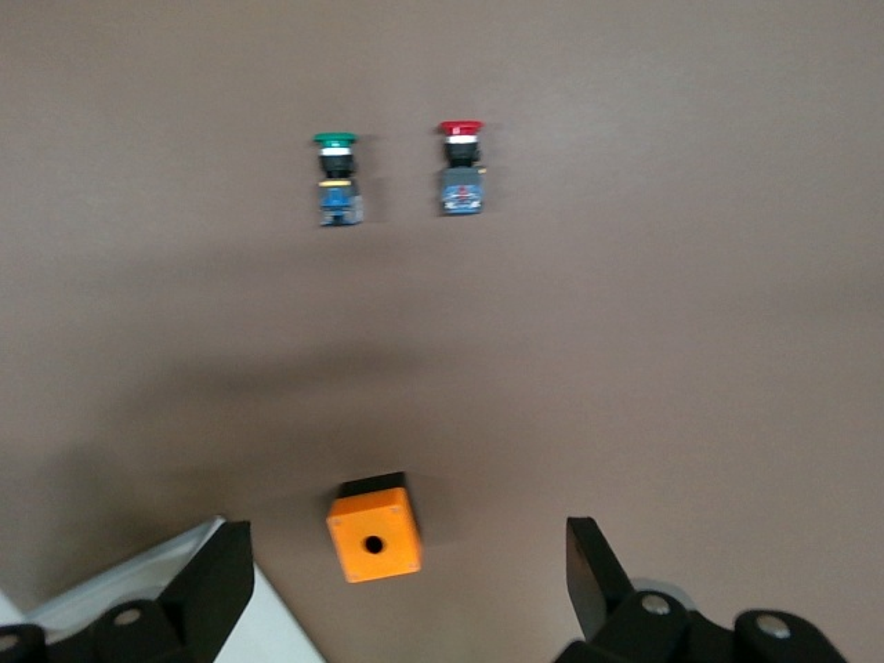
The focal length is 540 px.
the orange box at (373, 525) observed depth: 0.51m
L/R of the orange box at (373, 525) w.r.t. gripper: left
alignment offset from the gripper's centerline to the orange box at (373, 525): 0.06m left and 0.17m down
